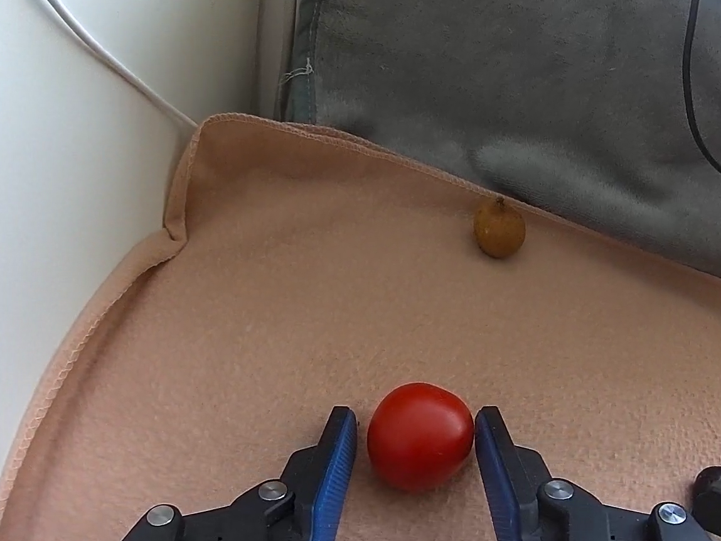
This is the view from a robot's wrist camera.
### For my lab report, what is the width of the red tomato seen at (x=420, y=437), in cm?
Roughly 3.2cm.

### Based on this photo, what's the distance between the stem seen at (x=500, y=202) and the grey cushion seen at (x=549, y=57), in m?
roughly 0.083m

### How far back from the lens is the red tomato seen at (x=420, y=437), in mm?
It's 103mm away.

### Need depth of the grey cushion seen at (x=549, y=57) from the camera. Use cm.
15.4cm or so.

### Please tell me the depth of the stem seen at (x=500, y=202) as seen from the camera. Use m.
It's about 0.181m away.

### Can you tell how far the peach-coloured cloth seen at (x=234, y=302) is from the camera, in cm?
The camera is 14.1cm from the peach-coloured cloth seen at (x=234, y=302).

